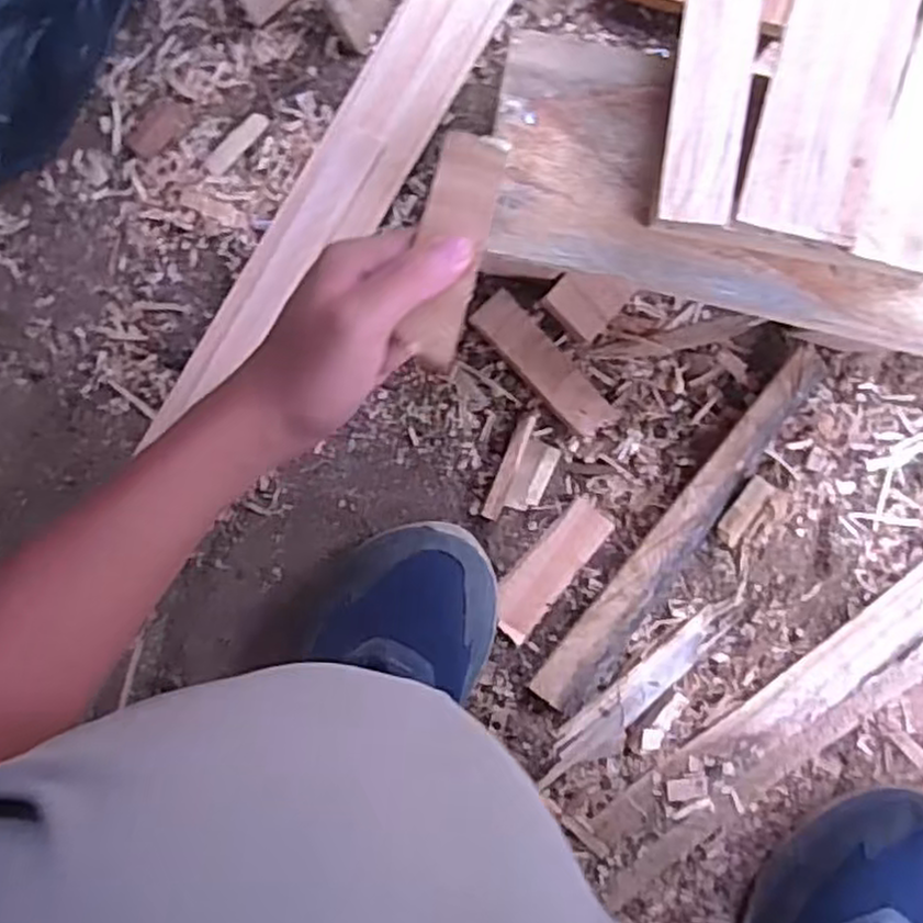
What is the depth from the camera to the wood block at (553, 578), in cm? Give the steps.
Edges: (596, 505), (499, 629)
Real span across the line of sight: about 10.5 cm
Span in pixels = sqrt((596 - 499)^2 + (629 - 505)^2) = 157 px
Focal length: about 800 px
Distance from the camera = focal length * real span / span in pixels = 800 * 10.5 / 157 = 53.5 cm
